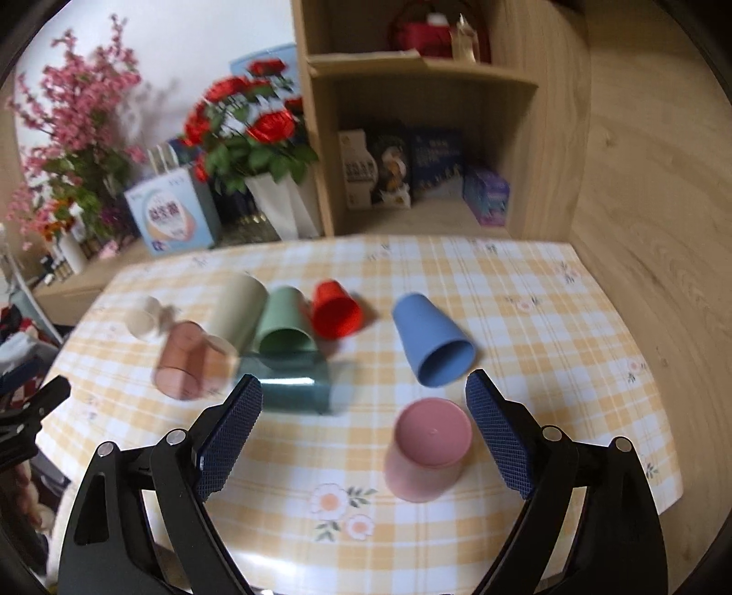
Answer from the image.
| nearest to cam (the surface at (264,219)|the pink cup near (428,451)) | the pink cup near (428,451) |
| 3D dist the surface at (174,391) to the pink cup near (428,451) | 32 cm |
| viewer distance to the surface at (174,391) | 30 cm |
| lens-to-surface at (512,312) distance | 38 cm |
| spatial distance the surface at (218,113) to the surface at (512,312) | 58 cm |
